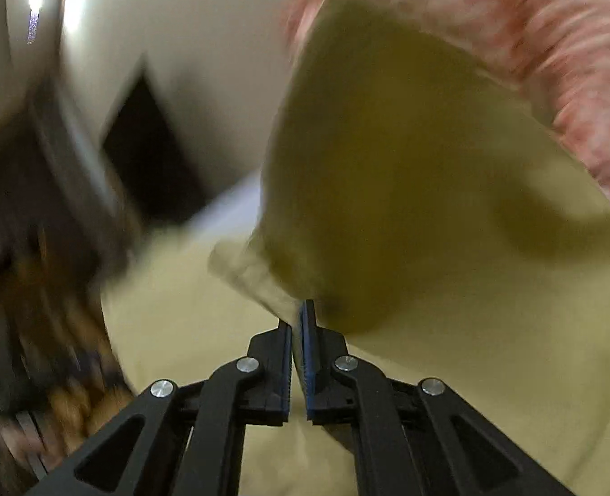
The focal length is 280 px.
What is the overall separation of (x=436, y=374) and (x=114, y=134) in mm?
1471

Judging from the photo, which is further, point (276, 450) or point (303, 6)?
point (303, 6)

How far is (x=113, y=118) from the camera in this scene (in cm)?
93.5

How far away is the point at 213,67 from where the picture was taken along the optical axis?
687mm

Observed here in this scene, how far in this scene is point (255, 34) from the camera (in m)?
0.541

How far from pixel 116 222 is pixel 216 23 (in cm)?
270.7

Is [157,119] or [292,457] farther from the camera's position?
[157,119]

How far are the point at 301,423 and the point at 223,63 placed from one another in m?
0.861

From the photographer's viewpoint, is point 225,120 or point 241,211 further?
point 225,120

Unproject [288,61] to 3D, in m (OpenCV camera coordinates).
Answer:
(-0.038, -0.447, 0.557)

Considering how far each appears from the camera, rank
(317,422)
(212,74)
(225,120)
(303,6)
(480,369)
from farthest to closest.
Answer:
(225,120), (212,74), (303,6), (480,369), (317,422)

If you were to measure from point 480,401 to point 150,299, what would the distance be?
41.5 centimetres

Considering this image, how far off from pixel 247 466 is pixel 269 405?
0.395 ft

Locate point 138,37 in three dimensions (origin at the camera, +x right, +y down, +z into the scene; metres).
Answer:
(-0.691, -0.876, 0.747)

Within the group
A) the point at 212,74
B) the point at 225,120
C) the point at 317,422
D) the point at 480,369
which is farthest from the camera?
the point at 225,120

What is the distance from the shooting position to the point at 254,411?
2.61 inches

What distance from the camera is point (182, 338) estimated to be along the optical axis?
27.1 centimetres

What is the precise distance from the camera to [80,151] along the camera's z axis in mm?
2068

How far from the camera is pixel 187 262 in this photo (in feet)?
1.369

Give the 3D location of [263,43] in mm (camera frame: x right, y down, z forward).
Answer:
(-102, -509, 552)

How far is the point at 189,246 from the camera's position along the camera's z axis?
1.532 feet

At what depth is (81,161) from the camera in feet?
6.880

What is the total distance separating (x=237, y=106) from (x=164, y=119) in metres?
0.233
